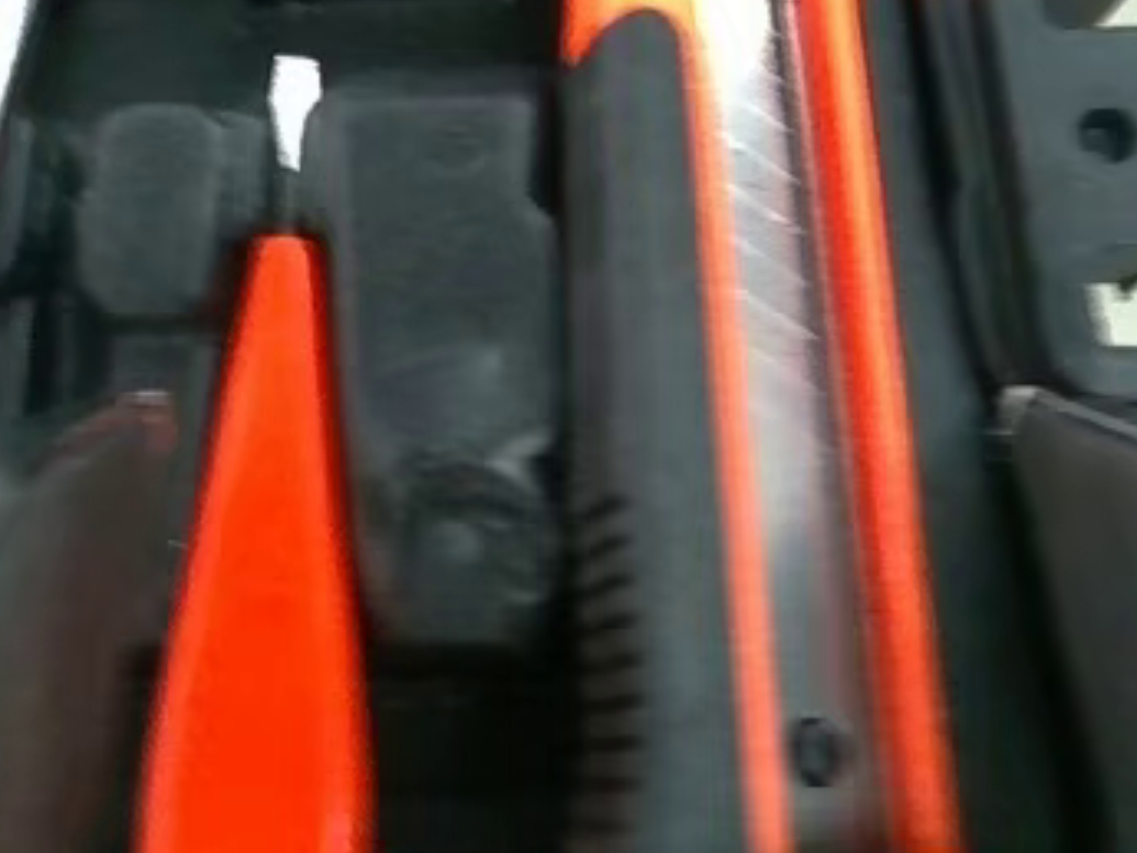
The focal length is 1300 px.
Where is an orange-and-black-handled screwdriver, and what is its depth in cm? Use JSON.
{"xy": [255, 828], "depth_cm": 9.9}
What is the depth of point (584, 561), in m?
0.104
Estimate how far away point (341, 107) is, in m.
0.116
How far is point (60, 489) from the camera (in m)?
0.082
